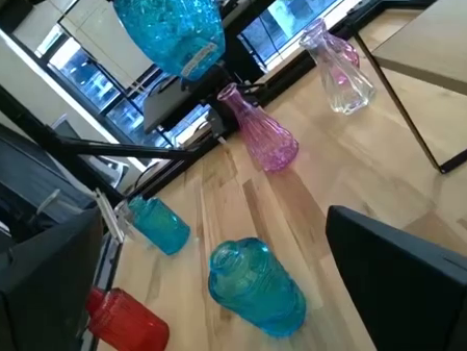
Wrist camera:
1. Sideways and up-down adjustment to point the claw at the red vase at [125, 324]?
left by 8cm, down by 26cm
2. gripper has to go right for the ribbed pink vase at [273, 144]?
yep
3. As the gripper's camera sees it, which way, up or down, to aim at the blue vase at [254, 289]?
down
4. How far must I translate sideways so my jaws align with the blue vase at [254, 289]?
right by 5cm
